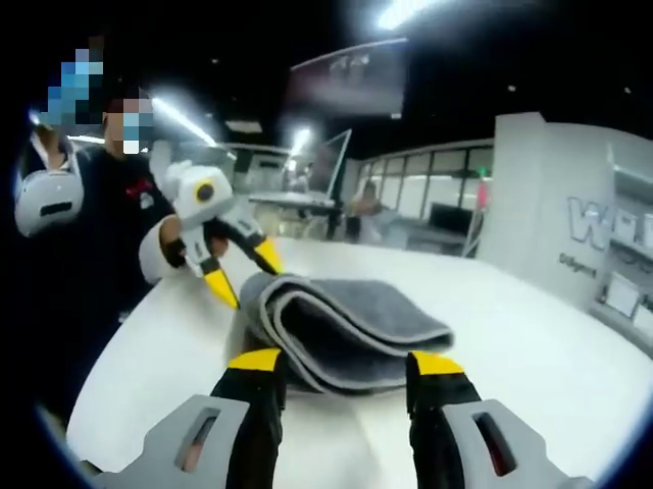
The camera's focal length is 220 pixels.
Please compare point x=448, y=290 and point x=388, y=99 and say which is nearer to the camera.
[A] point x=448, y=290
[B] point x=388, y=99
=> A
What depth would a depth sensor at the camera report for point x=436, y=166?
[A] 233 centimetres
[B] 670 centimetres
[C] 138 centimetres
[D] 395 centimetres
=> D
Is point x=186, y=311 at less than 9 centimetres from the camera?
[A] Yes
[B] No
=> B
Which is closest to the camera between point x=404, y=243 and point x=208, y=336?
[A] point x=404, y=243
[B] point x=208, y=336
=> B
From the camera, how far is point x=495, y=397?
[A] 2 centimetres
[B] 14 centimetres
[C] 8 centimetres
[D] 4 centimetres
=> B
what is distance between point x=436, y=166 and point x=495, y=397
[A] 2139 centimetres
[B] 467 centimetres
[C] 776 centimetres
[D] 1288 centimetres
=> B
